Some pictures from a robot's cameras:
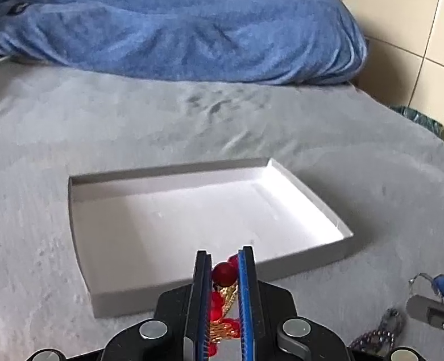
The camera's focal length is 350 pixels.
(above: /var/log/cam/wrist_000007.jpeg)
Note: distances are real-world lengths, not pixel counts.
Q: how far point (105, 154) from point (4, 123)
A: roughly 0.227 metres
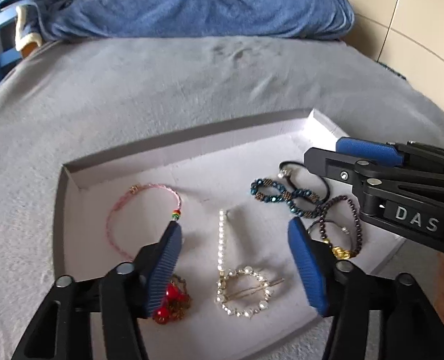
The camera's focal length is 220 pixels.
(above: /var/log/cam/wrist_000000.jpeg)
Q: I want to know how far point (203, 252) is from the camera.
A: roughly 0.167 metres
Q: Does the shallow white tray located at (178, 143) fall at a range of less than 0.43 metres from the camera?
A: yes
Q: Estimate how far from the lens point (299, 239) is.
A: roughly 0.096 metres
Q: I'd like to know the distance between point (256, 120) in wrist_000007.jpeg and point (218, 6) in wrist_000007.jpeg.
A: roughly 0.587 metres
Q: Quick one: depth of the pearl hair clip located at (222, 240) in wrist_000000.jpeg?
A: roughly 0.169 metres
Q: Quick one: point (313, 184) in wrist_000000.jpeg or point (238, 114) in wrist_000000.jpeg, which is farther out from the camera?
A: point (238, 114) in wrist_000000.jpeg
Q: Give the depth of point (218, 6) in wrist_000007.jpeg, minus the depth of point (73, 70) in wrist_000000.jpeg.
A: 0.712 metres
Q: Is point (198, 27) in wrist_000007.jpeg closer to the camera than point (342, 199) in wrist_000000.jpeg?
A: no
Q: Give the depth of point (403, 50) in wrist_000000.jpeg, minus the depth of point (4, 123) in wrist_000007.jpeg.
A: 0.287 metres
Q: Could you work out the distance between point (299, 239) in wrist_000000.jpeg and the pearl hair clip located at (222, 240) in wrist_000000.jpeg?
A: roughly 0.084 metres
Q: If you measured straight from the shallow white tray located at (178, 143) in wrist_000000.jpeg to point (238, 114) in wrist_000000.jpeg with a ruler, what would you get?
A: roughly 0.127 metres
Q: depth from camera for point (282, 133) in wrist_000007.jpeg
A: roughly 0.718 metres
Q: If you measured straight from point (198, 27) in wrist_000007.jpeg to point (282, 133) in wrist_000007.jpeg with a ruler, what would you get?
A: roughly 0.529 metres
